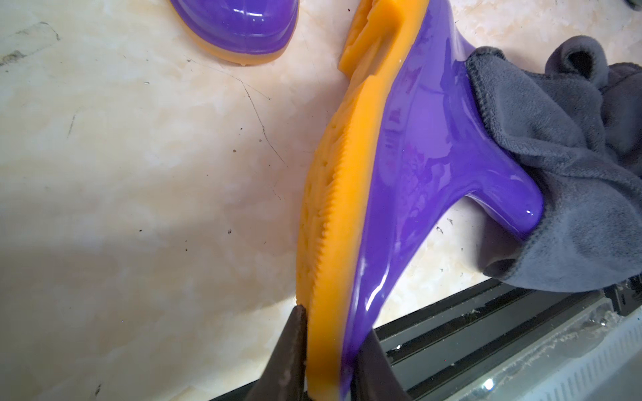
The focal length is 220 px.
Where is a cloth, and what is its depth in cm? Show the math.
Position in the image: (565, 117)
Opposite edges: (553, 53), (573, 291)
Size in the image = √((573 − 553)² + (291 − 53)²) = 239 px
True size ≈ 21.4 cm
Depth = focal length × true size ÷ size in the image = 220 × 21.4 ÷ 239 = 19.7 cm
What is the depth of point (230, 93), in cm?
14.8
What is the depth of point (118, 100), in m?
0.128
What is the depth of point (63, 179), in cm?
11.7
